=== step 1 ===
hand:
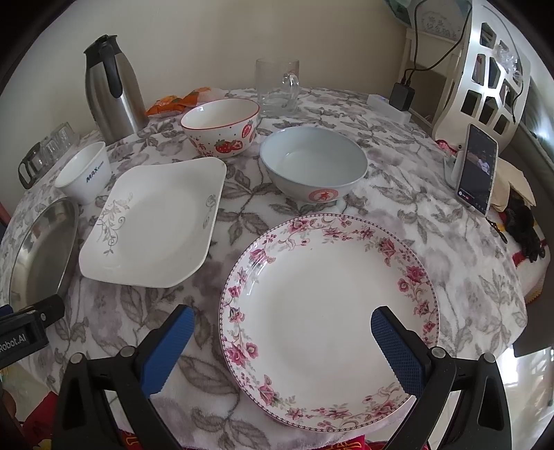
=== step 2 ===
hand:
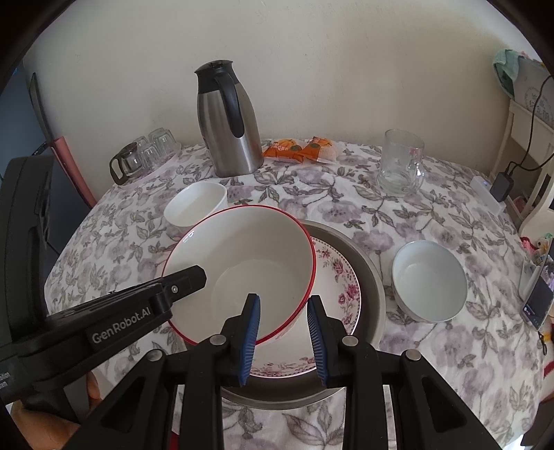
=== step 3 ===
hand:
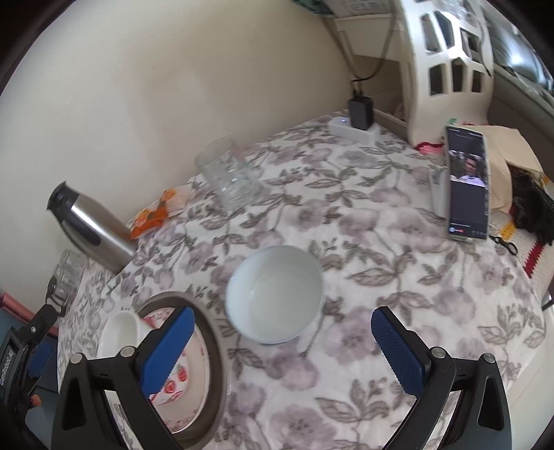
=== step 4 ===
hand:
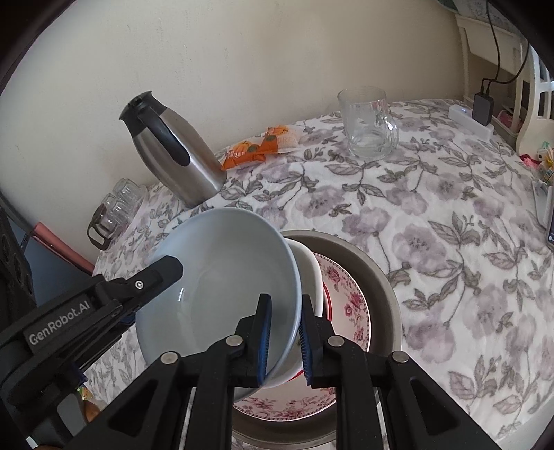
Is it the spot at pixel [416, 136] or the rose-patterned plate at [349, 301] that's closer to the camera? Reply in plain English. It's the rose-patterned plate at [349, 301].
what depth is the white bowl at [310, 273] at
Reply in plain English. Roughly 139 mm from the viewpoint.
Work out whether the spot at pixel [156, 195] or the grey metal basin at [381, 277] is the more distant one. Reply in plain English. The spot at pixel [156, 195], it's more distant.
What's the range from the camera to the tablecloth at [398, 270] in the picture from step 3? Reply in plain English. I'd estimate 238 mm.
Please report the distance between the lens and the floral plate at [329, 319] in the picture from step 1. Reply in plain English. 164 mm from the camera.
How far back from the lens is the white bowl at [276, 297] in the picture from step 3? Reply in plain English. Roughly 254 mm.
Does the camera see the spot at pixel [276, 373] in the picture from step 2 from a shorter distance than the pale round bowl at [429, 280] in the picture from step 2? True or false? True
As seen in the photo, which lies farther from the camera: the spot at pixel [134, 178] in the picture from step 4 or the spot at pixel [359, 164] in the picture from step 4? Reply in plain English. The spot at pixel [134, 178] in the picture from step 4, I'd say.
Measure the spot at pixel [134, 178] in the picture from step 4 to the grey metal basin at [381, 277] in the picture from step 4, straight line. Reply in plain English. I'd say 815 mm.
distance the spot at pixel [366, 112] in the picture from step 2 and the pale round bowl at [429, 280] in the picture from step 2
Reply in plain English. 473 mm
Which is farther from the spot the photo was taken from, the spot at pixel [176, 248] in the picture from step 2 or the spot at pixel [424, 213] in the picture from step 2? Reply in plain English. Farther: the spot at pixel [424, 213] in the picture from step 2
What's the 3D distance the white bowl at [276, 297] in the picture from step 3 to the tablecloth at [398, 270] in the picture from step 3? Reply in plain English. Around 159 mm, point to point.
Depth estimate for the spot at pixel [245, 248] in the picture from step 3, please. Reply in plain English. It's about 337 mm away.
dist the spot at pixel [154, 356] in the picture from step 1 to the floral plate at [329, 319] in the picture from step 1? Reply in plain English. Roughly 136 mm in a straight line.
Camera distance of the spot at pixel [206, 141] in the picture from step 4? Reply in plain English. I'd estimate 539 mm.
